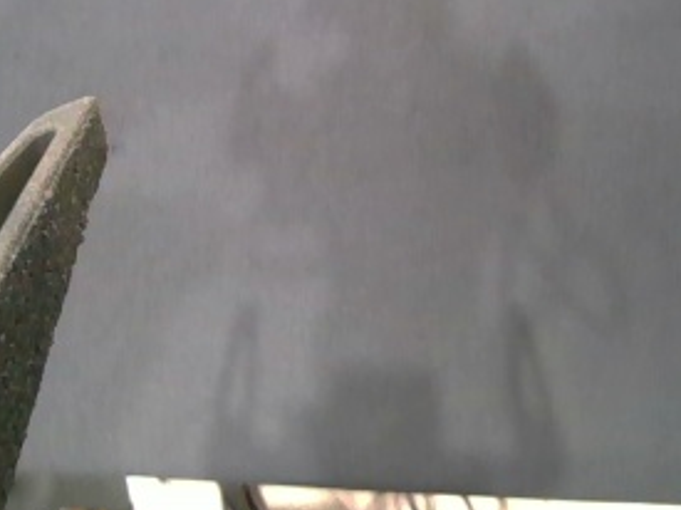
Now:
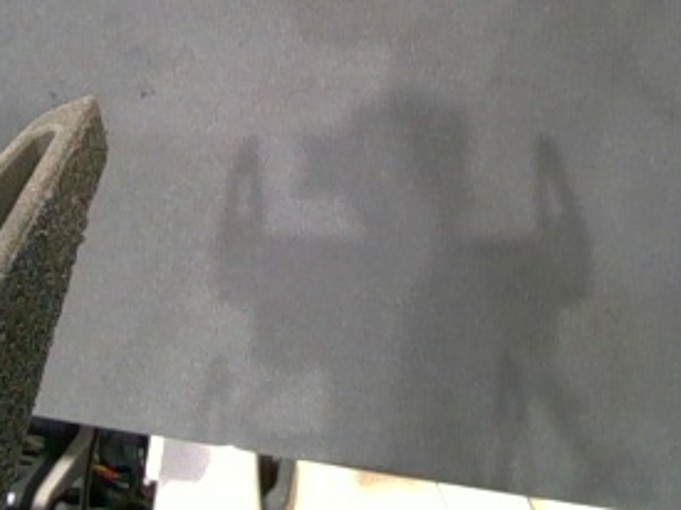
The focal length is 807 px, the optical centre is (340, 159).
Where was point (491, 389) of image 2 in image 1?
[451, 386]
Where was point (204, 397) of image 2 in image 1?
[180, 426]
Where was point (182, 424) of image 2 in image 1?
[161, 456]
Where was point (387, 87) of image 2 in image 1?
[324, 123]
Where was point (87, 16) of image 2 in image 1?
[64, 90]
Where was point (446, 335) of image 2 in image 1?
[403, 337]
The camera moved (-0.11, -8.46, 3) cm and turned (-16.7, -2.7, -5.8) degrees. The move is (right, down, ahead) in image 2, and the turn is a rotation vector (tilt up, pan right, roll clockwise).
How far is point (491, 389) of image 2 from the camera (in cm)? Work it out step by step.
Same point in image 1: (451, 386)
Lens distortion: small
Corrected for the turn = (451, 386) rotated by (16.7, 2.7, 5.8) degrees = (474, 158)
Parallax in y = 158 - 389 = -231 px
Pixels from centre = 158 - 159 = -1 px
Depth = (focal length × move down - pixels from centre × move ahead) / parallax = (807 × (-8.46) - (-1) × 3) / (-231) = (-6827.22 - (-3)) / (-231) = -6824.22 / (-231) = 29.5 cm
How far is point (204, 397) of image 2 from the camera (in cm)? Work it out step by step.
Same point in image 1: (180, 426)
Lens distortion: small
Corrected for the turn = (180, 426) rotated by (16.7, 2.7, 5.8) degrees = (213, 166)
Parallax in y = 166 - 397 = -231 px
Pixels from centre = 166 - 159 = 7 px
Depth = (focal length × move down - pixels from centre × move ahead) / parallax = (807 × (-8.46) - 7 × 3) / (-231) = (-6827.22 - 21) / (-231) = -6848.22 / (-231) = 29.6 cm
